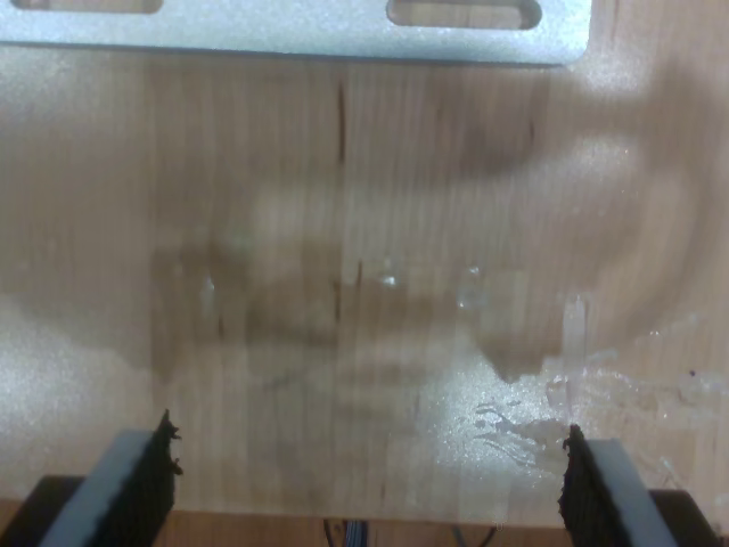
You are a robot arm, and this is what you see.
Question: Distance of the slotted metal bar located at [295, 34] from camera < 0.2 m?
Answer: yep

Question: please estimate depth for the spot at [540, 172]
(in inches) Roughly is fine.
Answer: 6 in

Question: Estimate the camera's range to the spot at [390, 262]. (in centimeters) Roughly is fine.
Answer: 17 cm

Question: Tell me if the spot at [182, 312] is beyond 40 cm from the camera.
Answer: nope

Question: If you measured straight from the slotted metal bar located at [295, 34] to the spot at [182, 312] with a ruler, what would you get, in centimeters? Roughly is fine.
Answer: 7 cm

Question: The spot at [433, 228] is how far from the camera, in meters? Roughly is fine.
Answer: 0.17 m

